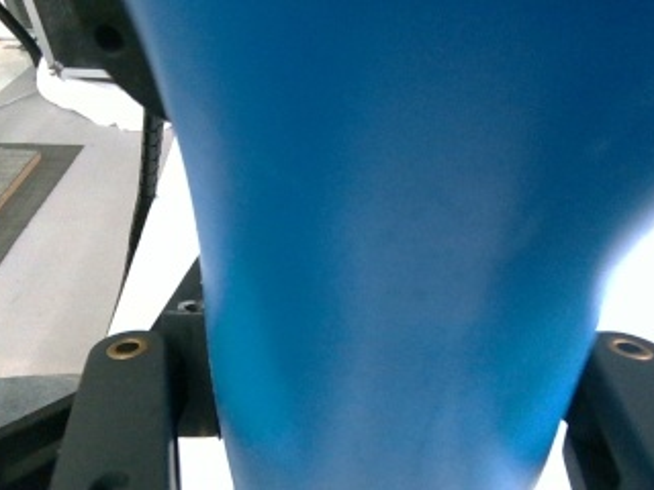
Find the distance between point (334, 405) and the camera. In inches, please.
It's about 2.5in away.
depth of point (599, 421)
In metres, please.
The camera is 0.067m from point (599, 421).
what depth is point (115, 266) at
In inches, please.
44.2in from the camera.
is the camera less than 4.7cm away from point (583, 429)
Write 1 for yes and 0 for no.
0
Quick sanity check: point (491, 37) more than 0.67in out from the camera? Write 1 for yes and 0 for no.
1
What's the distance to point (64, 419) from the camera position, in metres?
Around 0.069m.
